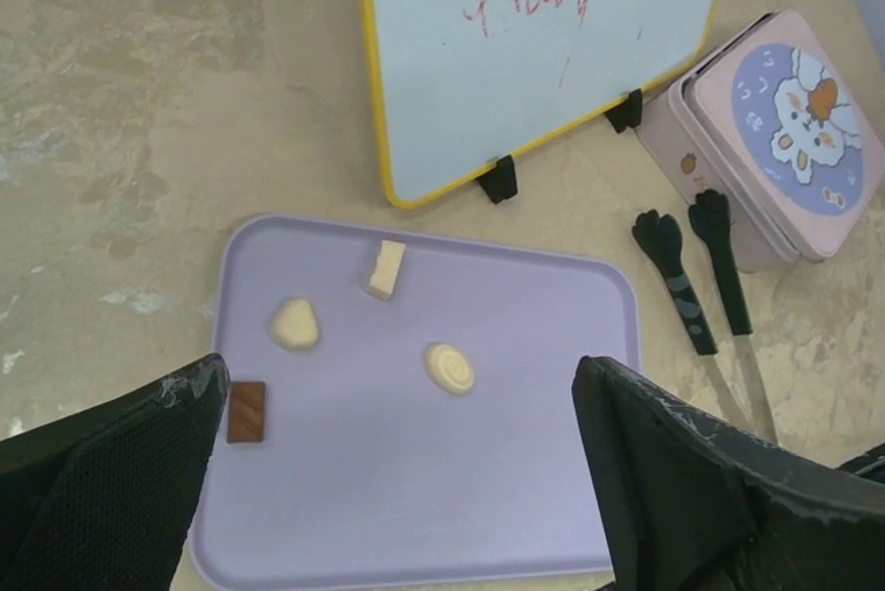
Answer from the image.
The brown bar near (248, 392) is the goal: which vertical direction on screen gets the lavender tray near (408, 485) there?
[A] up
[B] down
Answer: [A]
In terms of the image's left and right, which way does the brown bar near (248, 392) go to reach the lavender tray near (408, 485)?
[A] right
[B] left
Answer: [A]
